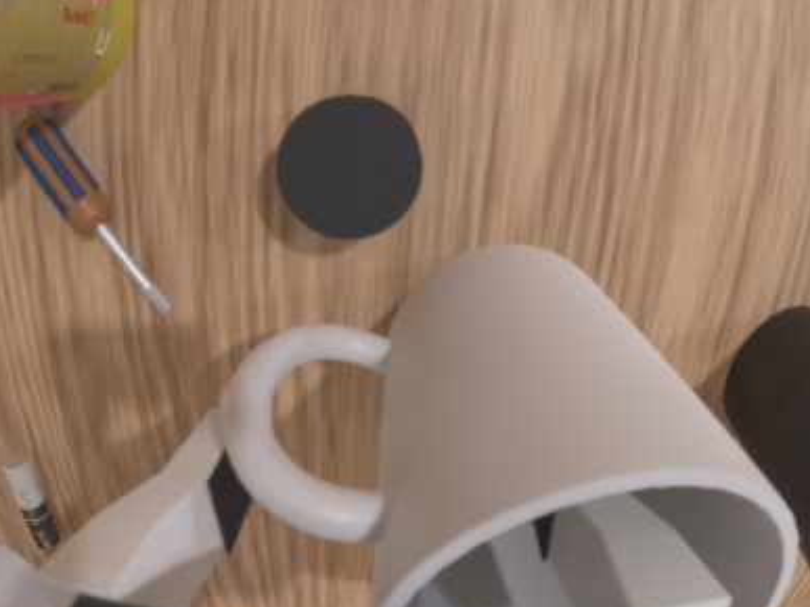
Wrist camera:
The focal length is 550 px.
(1) How far should the end effector advance along its axis to be level with the screwdriver? No need to be exact.
Solution: 4 cm
(2) How far from the tips of my gripper is the cap? No need to be exact.
Solution: 7 cm
(3) How far off is the mug at (513, 448) from the hand's fingertips? No need to be exact.
Solution: 6 cm
(4) how much further does the gripper need to advance to be level with the battery
No need to be exact.
Solution: 4 cm
(5) Relative to the hand, does the spot at (670, 181) fall on the left or right?
Solution: right
